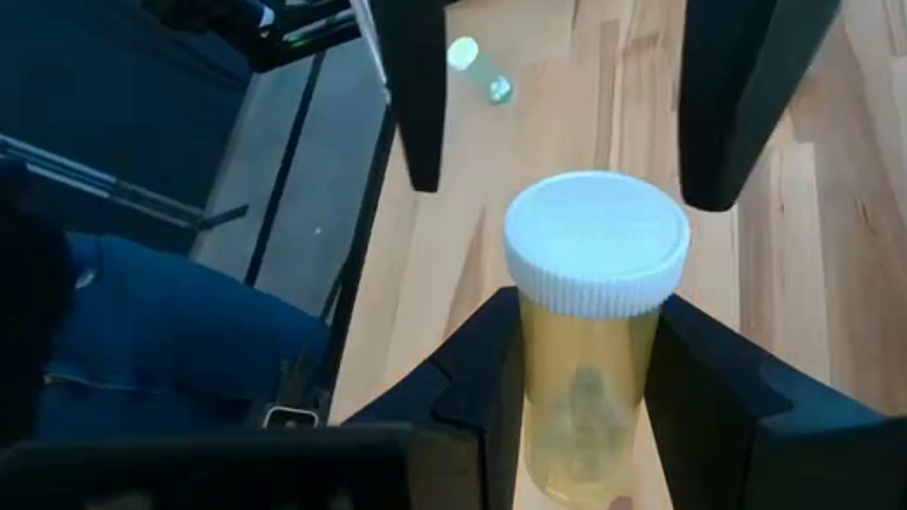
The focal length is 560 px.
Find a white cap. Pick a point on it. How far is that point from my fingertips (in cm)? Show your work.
Where the fingertips would meet: pixel (585, 308), depth ≈ 10.9 cm
White cap: pixel (595, 226), depth ≈ 8.3 cm
Forward = object depth - fingertip depth = 8.3 - 10.9 = -2.6 cm
Right of the fingertips ≈ -0.1 cm
Down from the fingertips ≈ -1.6 cm
Total distance = sqrt(forward^2 + right^2 + down^2) = sqrt((-2.6)^2 + (-0.1)^2 + (-1.6)^2) = 3.1 cm
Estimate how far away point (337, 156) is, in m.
1.960
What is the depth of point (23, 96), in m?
1.793
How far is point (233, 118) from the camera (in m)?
2.374
